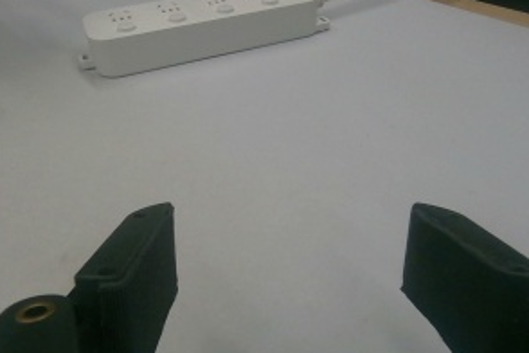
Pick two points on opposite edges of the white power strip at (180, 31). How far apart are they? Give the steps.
Physical size ≈ 19.8 cm
Edges: (88, 47), (316, 8)
Apparent size = √((316 − 88)² + (47 − 8)²) = 231 px
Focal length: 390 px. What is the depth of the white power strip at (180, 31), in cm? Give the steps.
Depth = focal length × physical size ÷ apparent size = 390 × 19.8 ÷ 231 = 33.4 cm
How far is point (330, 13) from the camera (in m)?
0.41
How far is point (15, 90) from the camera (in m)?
0.30
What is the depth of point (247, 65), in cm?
32.4
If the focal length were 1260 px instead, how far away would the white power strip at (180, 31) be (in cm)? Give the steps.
Depth = focal length × physical size ÷ apparent size = 1260 × 19.8 ÷ 231 = 108.0 cm
